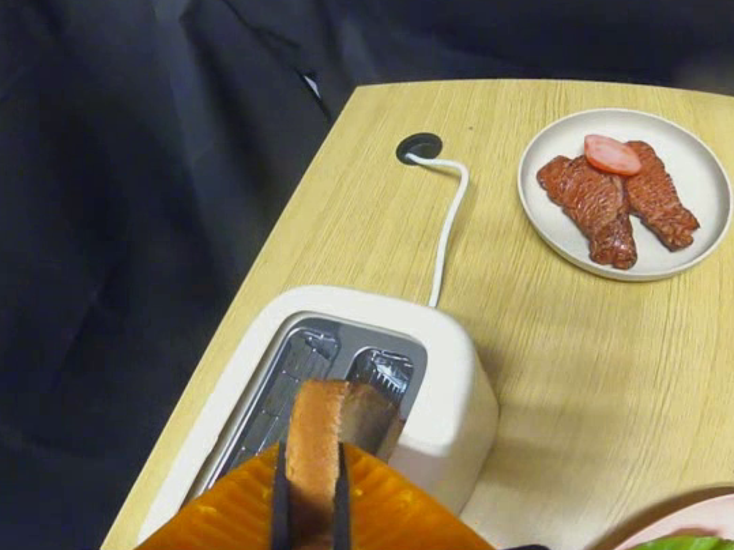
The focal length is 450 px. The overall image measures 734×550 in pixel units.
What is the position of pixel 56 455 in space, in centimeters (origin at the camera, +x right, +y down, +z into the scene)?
(-55.8, 39.0, 61.4)

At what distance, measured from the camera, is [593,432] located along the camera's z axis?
0.933 feet

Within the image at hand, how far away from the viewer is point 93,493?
2.194 feet

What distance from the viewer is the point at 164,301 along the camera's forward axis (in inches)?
31.69

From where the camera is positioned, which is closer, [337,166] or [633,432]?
[633,432]

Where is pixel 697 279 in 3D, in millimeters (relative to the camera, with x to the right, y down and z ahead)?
(280, 6, 300)

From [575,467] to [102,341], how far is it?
755 millimetres

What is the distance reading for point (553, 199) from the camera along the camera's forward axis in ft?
1.264

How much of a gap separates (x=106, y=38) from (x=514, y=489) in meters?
0.911

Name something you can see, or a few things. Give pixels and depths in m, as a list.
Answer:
- white toaster [445, 402]: 0.175 m
- wooden table [629, 388]: 0.288 m
- round plate [689, 169]: 0.337 m

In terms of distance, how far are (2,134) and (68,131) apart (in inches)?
4.87

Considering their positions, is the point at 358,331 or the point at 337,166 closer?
the point at 358,331

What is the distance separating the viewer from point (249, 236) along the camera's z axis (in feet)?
3.022

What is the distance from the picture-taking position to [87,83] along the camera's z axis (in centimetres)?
59.9

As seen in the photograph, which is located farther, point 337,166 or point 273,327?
point 337,166

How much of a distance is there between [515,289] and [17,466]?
0.861 metres

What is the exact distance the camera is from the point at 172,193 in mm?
799

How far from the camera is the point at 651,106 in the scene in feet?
1.330
